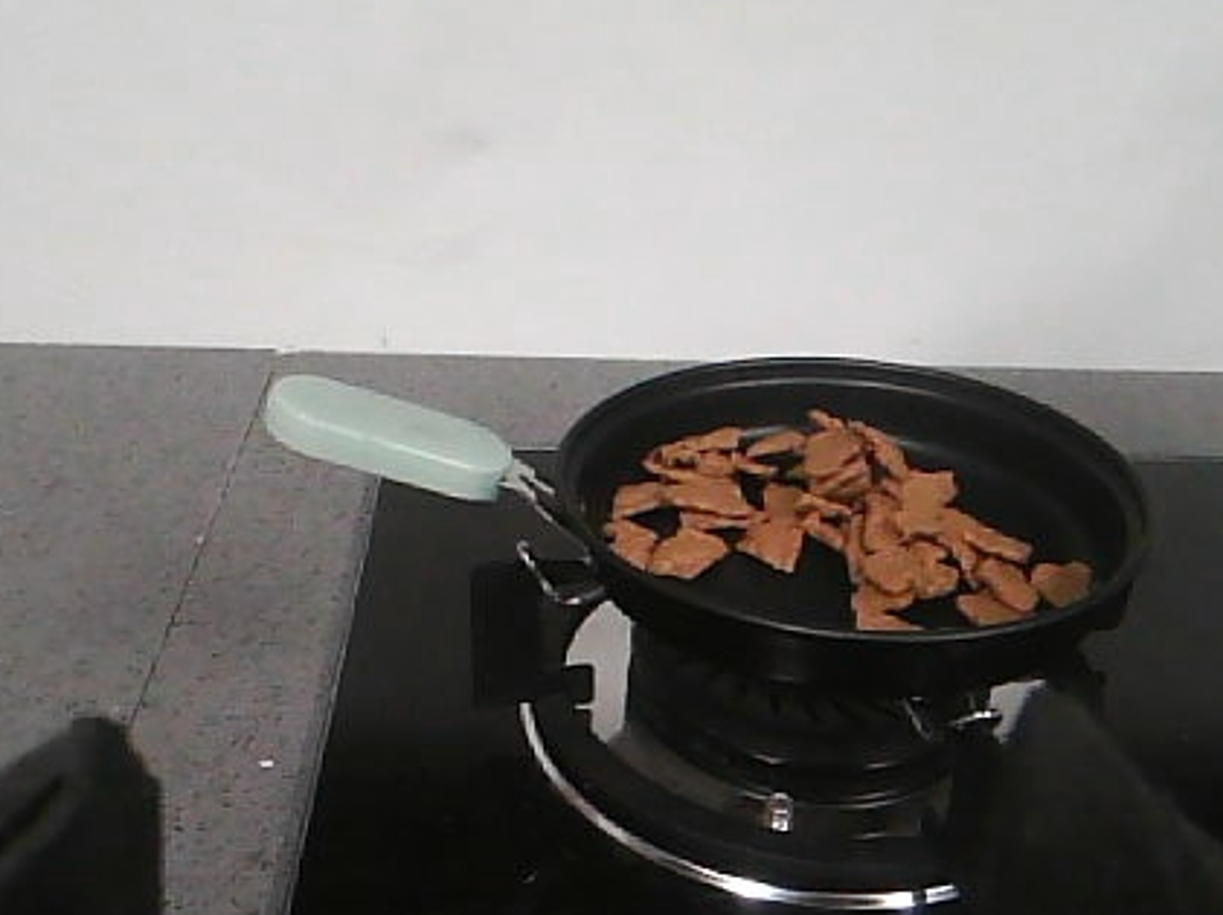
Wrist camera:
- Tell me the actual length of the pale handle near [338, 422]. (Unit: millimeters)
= 63
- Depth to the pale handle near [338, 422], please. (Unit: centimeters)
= 36.3
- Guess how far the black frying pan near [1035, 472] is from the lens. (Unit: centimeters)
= 44.8
